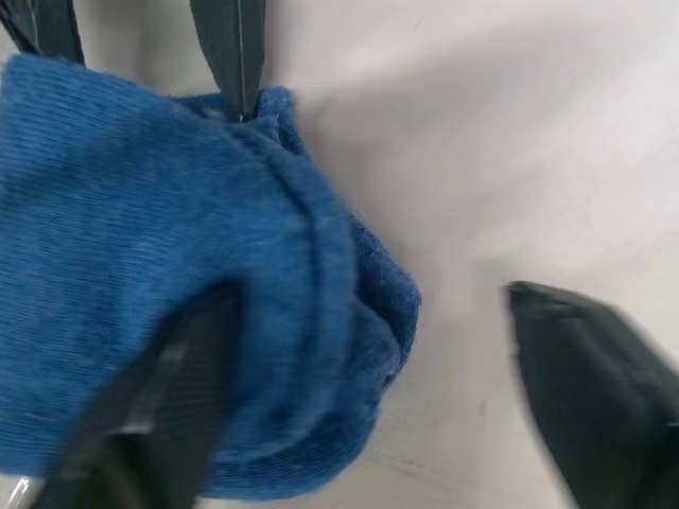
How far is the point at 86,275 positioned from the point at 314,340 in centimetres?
5.1

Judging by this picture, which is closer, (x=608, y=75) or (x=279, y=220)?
(x=279, y=220)

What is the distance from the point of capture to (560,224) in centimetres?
12.6

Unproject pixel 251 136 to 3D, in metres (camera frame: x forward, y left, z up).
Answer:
(0.095, 0.019, 0.027)

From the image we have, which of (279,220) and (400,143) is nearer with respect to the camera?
(279,220)

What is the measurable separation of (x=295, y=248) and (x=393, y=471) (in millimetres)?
74

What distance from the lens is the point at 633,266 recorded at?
125mm

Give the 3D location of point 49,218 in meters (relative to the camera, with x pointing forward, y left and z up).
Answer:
(0.087, 0.060, 0.007)

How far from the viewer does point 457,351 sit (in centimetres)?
11.9

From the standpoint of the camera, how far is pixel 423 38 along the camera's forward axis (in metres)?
0.129

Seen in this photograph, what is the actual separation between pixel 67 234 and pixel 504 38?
0.437 ft

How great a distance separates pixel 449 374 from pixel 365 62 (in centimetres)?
9.6

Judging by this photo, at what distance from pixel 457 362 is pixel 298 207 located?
6.6 centimetres

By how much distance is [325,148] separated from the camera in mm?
124

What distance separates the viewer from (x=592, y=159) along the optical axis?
0.128 metres

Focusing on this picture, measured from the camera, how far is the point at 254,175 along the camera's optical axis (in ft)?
0.289

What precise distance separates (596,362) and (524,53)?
4.08 inches

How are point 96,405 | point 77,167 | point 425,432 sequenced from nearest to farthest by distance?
point 96,405, point 77,167, point 425,432

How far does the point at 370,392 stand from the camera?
0.096 meters

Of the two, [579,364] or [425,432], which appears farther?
[425,432]

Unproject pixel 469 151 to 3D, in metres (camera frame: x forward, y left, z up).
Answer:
(0.126, -0.041, 0.031)

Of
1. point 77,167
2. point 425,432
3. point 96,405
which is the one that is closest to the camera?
point 96,405

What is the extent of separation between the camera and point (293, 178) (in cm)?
9.1
